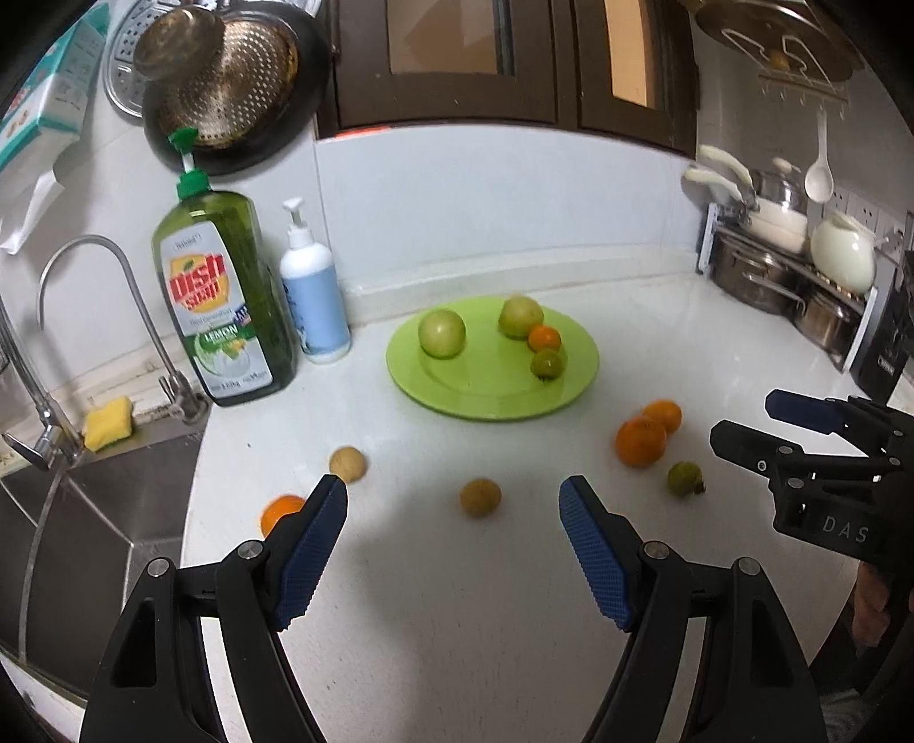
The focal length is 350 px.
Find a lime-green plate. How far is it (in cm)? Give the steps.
Pixel: (457, 389)
Opposite edges: (385, 358), (599, 358)
Span in pixels = 599 - 385 = 214 px
Real span: about 22.0 cm
Distance from the camera = focal length * real span / span in pixels = 350 * 22.0 / 214 = 36.0 cm
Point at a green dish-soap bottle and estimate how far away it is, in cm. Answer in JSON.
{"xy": [220, 298], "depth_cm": 26.4}
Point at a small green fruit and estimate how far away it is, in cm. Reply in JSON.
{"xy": [684, 477], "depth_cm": 21.6}
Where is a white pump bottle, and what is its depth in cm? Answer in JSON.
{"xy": [314, 302], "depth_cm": 33.8}
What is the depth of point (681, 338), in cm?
40.4
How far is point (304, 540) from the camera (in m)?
0.078
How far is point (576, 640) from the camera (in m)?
0.155
